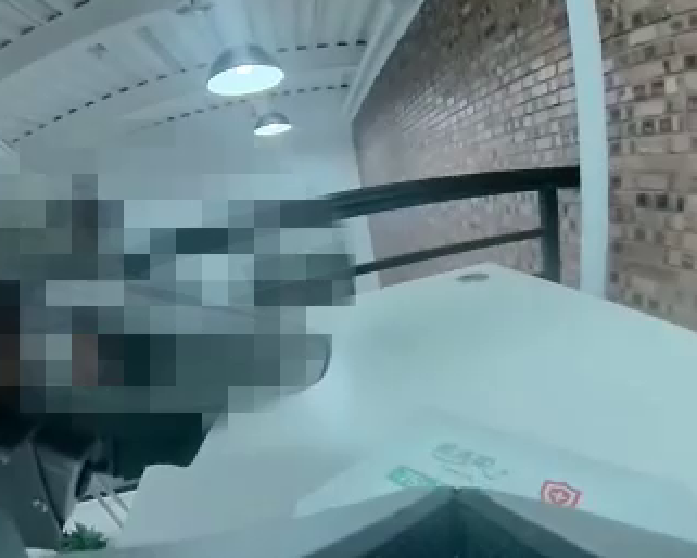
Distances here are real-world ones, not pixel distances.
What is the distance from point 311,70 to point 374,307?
4.458 metres

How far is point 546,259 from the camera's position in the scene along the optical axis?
111.0 centimetres

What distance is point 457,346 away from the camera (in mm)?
367

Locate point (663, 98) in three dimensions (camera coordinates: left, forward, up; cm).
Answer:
(-87.1, 64.0, 59.8)

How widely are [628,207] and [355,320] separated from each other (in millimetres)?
1036

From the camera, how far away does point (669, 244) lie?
71.1 cm

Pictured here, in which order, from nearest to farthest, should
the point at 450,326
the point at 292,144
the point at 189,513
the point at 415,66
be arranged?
the point at 189,513 → the point at 450,326 → the point at 415,66 → the point at 292,144

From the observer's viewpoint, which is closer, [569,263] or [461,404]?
[461,404]

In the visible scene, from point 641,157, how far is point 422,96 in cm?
205.0

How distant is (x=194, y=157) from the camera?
537.8 centimetres

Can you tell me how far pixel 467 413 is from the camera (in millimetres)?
244

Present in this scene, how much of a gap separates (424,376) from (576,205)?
1229 mm

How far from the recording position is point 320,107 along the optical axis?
5.523 metres

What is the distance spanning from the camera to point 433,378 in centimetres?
31.1

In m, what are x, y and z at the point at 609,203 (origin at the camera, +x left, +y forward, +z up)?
(-0.916, 0.945, 0.317)

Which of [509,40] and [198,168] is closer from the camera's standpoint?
[509,40]

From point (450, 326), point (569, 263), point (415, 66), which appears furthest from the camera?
point (415, 66)

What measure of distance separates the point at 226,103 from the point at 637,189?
19.492 feet

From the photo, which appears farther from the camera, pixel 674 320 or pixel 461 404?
pixel 674 320

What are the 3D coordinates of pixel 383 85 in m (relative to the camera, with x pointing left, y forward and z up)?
(-0.277, 3.471, 2.135)

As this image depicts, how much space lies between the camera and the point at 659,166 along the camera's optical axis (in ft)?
2.320

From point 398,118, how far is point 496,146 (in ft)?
6.005

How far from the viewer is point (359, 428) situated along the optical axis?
0.880 ft
